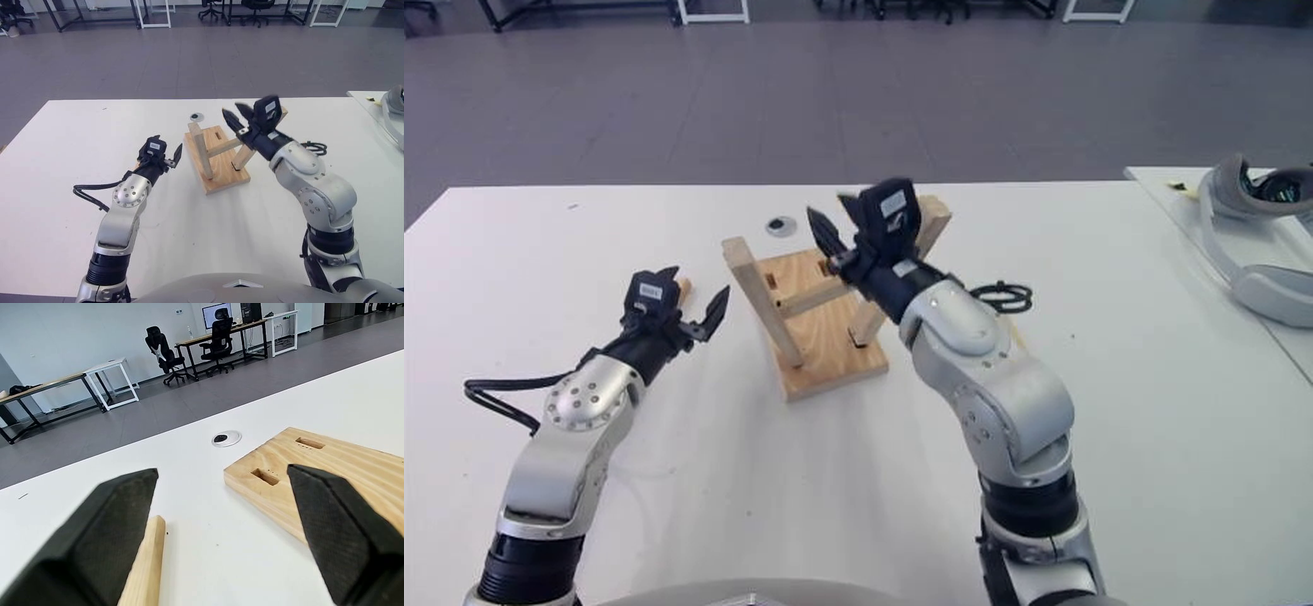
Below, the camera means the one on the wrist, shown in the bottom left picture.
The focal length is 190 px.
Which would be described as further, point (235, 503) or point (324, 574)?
point (235, 503)

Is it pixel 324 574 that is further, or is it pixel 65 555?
pixel 324 574

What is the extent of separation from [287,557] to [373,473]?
0.409ft

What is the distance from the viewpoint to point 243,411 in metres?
0.449

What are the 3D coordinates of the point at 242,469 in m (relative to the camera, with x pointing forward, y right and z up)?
(0.249, 0.040, -0.007)

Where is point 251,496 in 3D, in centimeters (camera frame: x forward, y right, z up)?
(22.3, 4.7, -3.8)

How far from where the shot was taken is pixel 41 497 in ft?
1.196

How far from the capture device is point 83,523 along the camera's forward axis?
54 mm

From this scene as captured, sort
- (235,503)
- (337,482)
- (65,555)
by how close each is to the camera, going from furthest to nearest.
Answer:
(235,503), (337,482), (65,555)

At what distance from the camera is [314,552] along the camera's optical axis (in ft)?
0.251

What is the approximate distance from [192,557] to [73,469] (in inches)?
14.70

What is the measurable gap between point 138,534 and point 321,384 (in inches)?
21.34

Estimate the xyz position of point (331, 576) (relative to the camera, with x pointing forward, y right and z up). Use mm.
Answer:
(65, 40, -38)

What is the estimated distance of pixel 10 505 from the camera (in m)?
0.369

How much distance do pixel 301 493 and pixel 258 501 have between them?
0.136 m

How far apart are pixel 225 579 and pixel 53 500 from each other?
13.97 inches

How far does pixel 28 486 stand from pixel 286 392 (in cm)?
62.7

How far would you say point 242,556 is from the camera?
0.186 meters

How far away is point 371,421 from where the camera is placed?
0.321 meters

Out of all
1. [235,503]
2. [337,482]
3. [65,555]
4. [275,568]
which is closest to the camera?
[65,555]

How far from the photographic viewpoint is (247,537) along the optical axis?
0.200 m

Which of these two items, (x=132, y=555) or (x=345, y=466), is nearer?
(x=132, y=555)

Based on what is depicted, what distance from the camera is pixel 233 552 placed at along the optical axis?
0.629 feet
